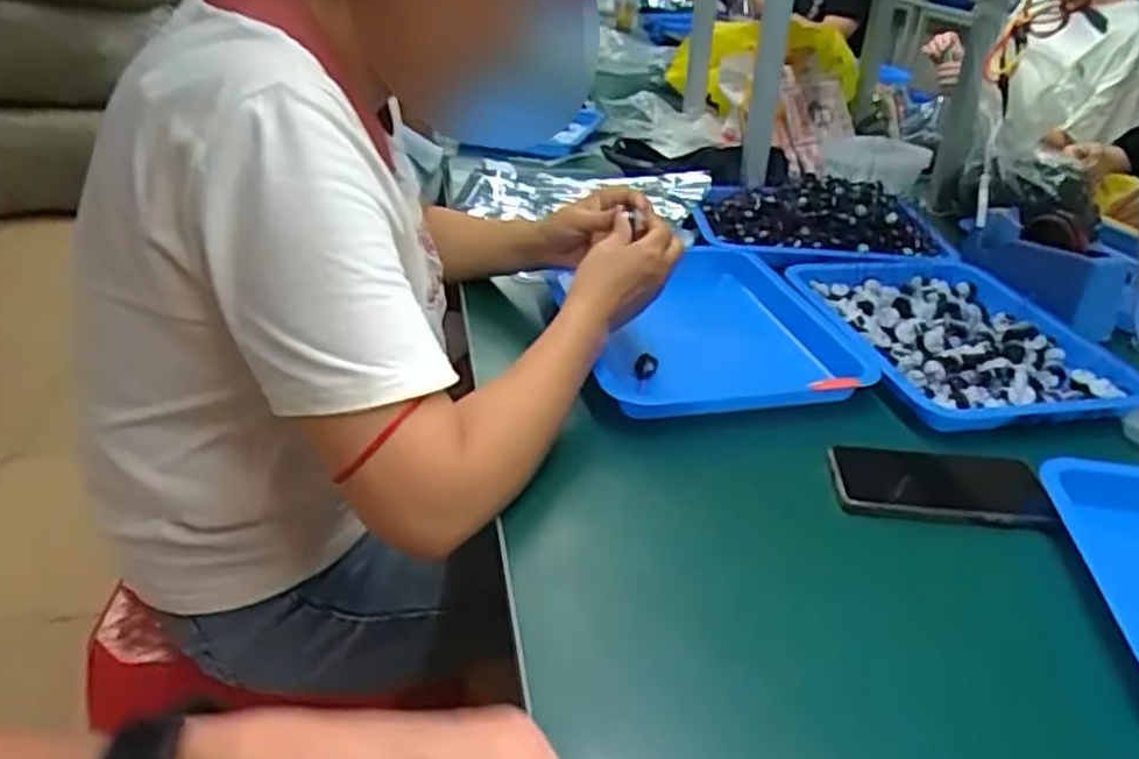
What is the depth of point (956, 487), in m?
0.630
